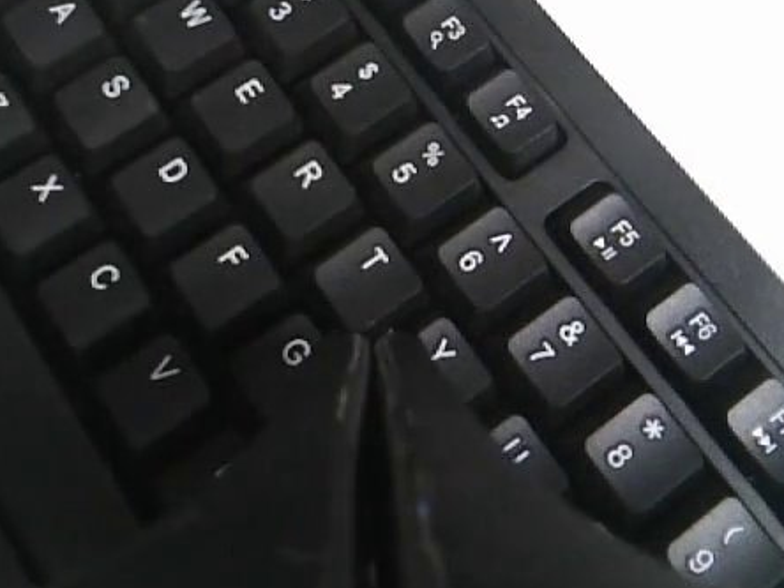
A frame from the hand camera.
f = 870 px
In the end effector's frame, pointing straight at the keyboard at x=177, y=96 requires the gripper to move up.
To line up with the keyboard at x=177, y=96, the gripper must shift left.
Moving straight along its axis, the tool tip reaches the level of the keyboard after 5 centimetres.
